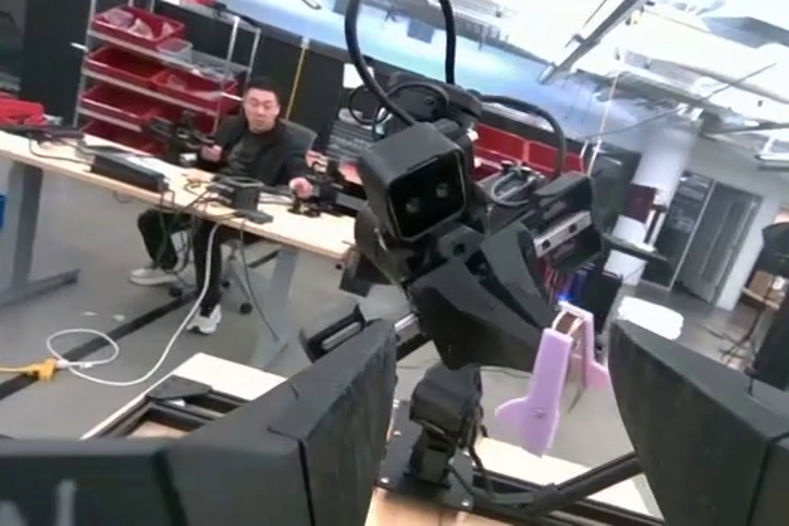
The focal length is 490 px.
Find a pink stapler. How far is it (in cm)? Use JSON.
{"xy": [567, 347], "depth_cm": 16.0}
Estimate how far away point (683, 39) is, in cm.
405.6
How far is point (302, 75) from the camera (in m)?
4.973
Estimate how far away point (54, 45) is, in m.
4.306
